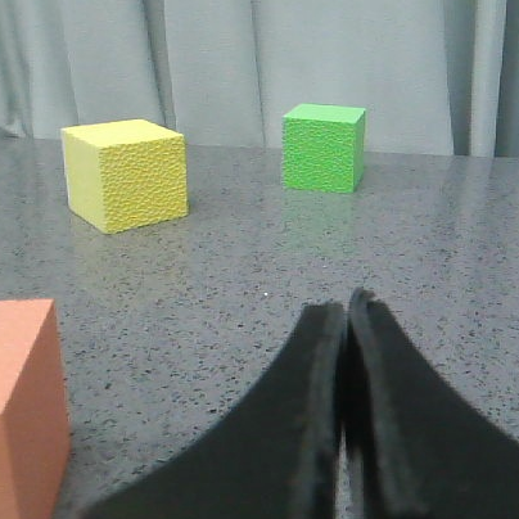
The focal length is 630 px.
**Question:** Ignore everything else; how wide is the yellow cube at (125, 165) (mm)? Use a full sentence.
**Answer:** The yellow cube at (125, 165) is roughly 81 mm across.

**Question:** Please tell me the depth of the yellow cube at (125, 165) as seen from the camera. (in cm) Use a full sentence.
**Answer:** The yellow cube at (125, 165) lies at roughly 40.9 cm from the camera.

